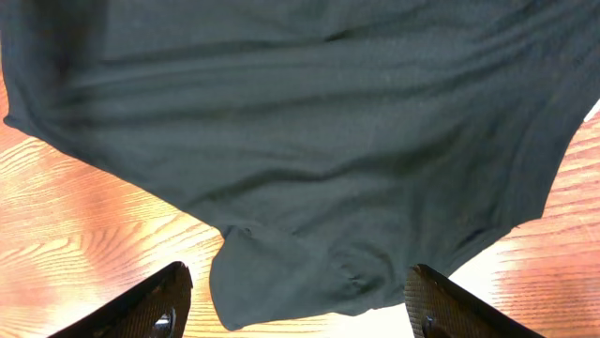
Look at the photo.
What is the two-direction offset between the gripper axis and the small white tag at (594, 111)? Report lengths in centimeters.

Right: 18.8 cm and up: 2.4 cm

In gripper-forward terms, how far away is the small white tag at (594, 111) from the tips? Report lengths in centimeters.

11.8 cm

